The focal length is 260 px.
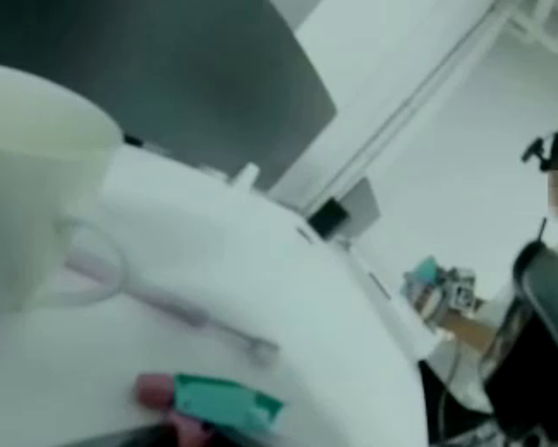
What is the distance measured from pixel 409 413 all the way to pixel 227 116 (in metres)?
0.508

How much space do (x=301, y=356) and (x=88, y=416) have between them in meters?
0.184

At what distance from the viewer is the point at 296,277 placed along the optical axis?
36.3 cm

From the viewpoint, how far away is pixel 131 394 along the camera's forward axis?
81 millimetres

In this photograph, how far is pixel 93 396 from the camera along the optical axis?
0.222ft

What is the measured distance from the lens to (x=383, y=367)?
370 mm

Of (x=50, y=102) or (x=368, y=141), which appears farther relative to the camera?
(x=368, y=141)

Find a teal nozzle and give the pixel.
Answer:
[230,403]

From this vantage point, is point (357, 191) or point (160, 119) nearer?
point (160, 119)

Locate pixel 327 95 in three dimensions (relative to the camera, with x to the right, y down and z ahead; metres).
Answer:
(0.096, -0.239, 0.508)

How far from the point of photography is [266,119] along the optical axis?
1.482 feet

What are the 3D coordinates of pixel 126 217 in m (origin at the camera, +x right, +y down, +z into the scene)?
(-0.118, -0.010, 0.184)

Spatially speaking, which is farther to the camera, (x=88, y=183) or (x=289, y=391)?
(x=289, y=391)

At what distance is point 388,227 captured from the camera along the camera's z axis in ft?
5.523

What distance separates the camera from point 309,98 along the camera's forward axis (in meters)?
0.485

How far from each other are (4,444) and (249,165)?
50.8 centimetres

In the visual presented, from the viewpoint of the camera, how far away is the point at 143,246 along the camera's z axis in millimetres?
170

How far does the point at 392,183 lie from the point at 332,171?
47.2 centimetres
